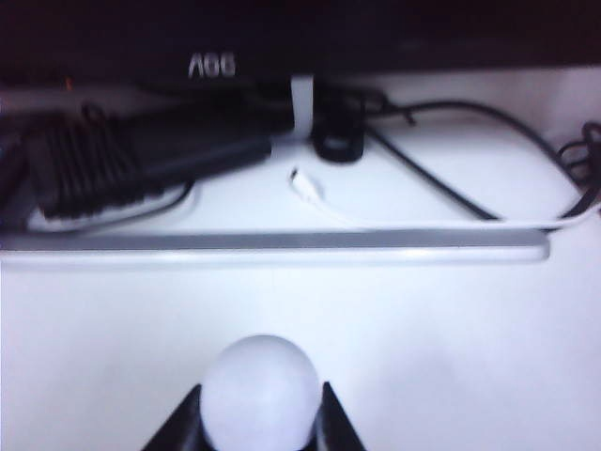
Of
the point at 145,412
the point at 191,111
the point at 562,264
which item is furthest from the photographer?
the point at 191,111

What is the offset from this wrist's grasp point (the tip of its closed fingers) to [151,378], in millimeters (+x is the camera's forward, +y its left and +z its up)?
(88, 57, -29)

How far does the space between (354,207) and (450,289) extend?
8.0 centimetres

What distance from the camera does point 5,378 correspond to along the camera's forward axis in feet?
0.607

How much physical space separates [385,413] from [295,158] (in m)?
0.193

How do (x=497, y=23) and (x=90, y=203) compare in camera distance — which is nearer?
(x=497, y=23)

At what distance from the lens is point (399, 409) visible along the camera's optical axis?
0.171 m

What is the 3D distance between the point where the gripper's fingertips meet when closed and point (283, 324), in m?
0.107

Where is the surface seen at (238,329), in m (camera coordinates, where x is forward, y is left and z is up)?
(0.201, 0.032, -0.050)

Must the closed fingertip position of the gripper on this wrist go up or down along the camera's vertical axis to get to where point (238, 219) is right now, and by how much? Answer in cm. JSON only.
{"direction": "up", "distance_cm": 4.0}

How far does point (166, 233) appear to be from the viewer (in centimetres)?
24.8

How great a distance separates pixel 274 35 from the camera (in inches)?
8.03

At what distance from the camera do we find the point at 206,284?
0.223 m

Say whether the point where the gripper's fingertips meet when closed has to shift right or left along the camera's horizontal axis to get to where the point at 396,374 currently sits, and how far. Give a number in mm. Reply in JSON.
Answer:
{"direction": "right", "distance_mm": 48}

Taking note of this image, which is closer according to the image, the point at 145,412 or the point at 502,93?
the point at 145,412

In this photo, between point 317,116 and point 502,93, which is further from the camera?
point 502,93

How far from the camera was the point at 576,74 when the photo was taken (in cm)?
33.1

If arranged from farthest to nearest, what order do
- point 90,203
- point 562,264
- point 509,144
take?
point 509,144, point 90,203, point 562,264

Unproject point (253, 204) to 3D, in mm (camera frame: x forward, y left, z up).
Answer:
(272, 34, 13)

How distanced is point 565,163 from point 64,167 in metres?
0.326

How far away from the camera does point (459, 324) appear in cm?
20.0

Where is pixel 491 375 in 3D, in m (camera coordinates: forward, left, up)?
(0.180, -0.078, -0.064)

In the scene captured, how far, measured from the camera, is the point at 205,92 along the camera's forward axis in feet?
1.007

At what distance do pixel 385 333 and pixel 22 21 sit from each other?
22.1 cm

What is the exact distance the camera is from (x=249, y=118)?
0.295 meters

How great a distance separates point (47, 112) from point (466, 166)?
307 millimetres

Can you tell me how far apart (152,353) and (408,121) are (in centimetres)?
25.8
